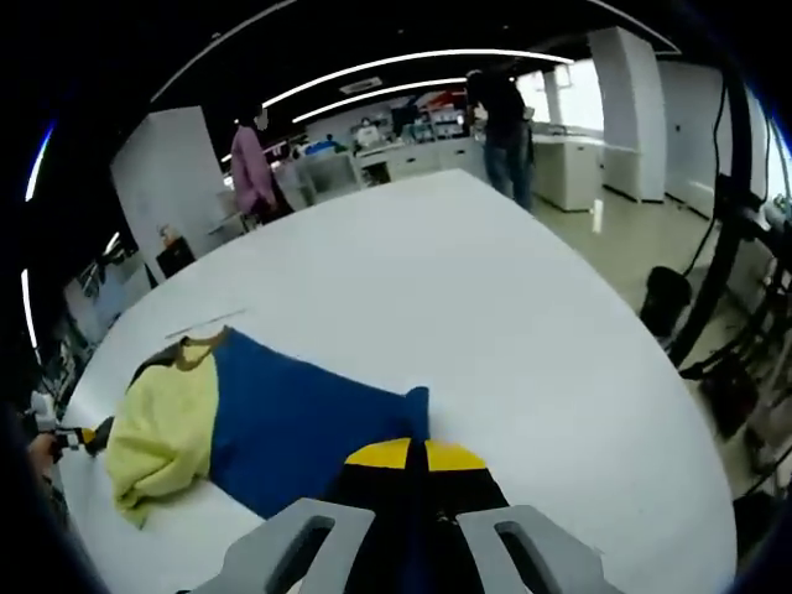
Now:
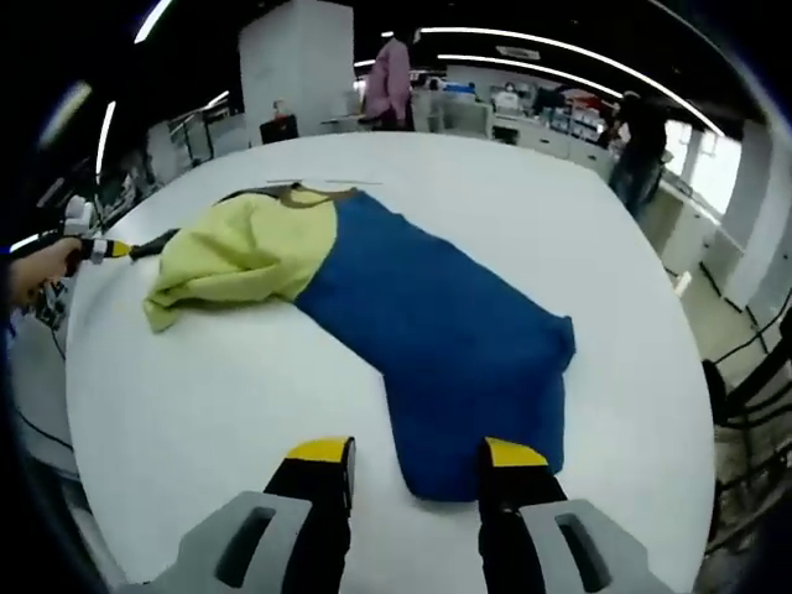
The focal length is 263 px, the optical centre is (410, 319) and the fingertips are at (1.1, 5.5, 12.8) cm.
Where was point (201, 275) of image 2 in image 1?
[140, 477]
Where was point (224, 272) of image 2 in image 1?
[153, 470]
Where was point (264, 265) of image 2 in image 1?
[176, 454]
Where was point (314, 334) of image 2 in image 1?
[231, 507]
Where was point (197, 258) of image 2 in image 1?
[130, 460]
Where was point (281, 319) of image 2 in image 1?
[208, 498]
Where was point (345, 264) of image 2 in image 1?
[232, 422]
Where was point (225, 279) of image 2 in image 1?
[157, 476]
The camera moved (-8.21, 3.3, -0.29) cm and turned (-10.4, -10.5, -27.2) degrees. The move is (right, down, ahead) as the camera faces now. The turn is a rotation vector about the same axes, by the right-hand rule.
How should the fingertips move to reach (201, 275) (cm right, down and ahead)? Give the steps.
Match in image 1: (140, 477)
Lens distortion: too large to triangulate
Depth by eye: about 17.3 cm
Right of the camera: about -18.3 cm
Down from the camera: about -3.8 cm
Offset = (right, down, depth) - fingertips = (-18.3, -3.8, 17.3) - (1.1, 5.5, 12.8) = (-19.4, -9.3, 4.5) cm
If I closed now, would that point be between the fingertips? no
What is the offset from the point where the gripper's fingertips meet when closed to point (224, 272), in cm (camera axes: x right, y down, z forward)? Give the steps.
Match in image 1: (153, 470)
Lens distortion: too large to triangulate
Depth by eye: about 18.3 cm
Right of the camera: about -16.1 cm
Down from the camera: about -4.0 cm
Offset = (right, down, depth) - fingertips = (-16.1, -4.0, 18.3) - (1.1, 5.5, 12.8) = (-17.2, -9.5, 5.5) cm
If I closed now, would that point be between the fingertips? no
